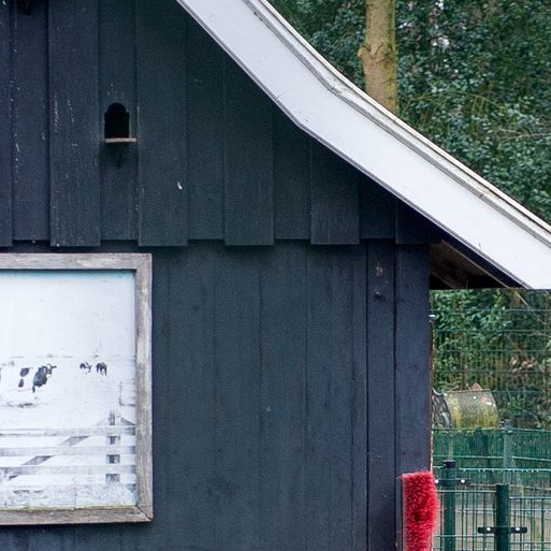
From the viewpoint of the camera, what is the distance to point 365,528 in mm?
20101

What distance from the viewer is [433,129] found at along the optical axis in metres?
60.1

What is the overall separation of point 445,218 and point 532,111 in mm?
42281

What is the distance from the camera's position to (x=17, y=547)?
19413mm

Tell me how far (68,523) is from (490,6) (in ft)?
140

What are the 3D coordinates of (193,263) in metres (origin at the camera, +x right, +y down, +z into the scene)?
(-0.39, -0.06, 19.88)

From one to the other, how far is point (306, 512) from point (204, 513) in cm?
53

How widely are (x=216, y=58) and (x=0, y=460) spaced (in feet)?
7.23

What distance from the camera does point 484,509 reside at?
29.3 metres

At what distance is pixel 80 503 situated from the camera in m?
19.5

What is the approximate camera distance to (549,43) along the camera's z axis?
62409mm

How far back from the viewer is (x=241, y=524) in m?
19.9

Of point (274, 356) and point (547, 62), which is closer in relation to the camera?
point (274, 356)

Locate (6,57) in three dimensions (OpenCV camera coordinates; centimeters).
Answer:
(-126, -102, 1939)

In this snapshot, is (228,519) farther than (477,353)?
No

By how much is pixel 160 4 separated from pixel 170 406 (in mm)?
1925

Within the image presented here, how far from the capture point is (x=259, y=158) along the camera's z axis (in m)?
19.9

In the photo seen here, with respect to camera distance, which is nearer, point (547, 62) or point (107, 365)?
point (107, 365)

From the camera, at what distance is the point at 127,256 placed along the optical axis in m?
19.6

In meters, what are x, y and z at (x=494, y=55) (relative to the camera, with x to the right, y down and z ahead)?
(3.30, -3.31, 62.01)

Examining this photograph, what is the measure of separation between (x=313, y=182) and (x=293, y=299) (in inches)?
22.7
